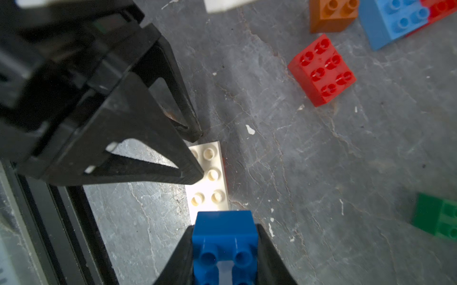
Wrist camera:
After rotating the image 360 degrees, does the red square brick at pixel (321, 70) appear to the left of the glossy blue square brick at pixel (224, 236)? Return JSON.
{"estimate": "no"}
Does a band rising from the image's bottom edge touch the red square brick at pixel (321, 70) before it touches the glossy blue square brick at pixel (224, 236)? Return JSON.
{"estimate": "no"}
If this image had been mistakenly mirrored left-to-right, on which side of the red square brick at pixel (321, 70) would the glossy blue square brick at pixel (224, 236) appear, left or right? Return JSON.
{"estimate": "right"}
